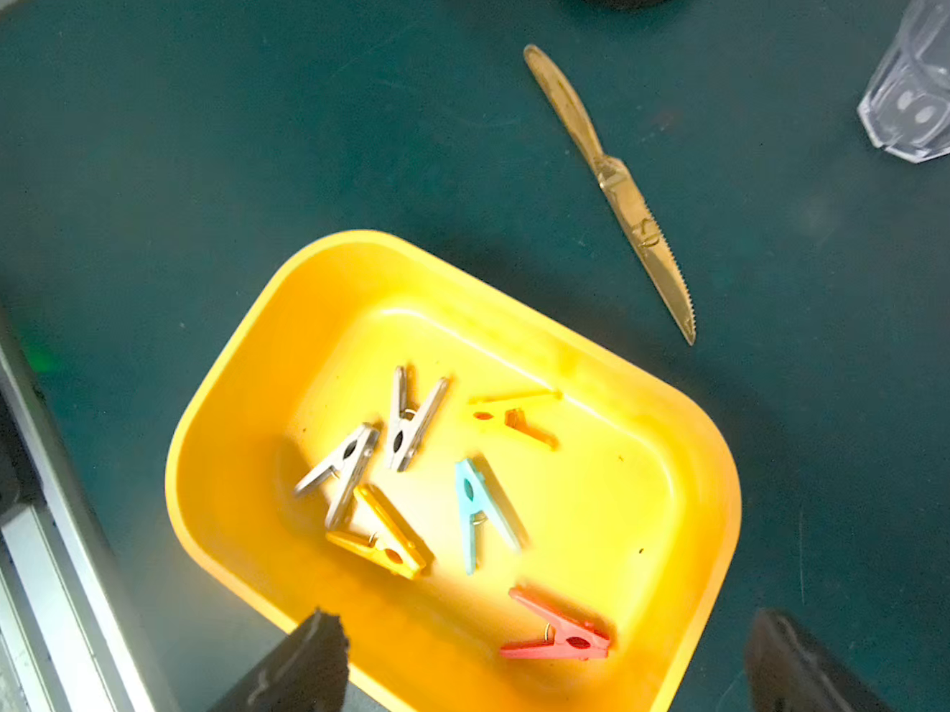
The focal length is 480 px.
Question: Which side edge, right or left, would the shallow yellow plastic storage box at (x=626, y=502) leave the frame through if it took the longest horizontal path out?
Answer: left

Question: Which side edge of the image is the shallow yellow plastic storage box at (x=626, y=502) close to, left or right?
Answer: right

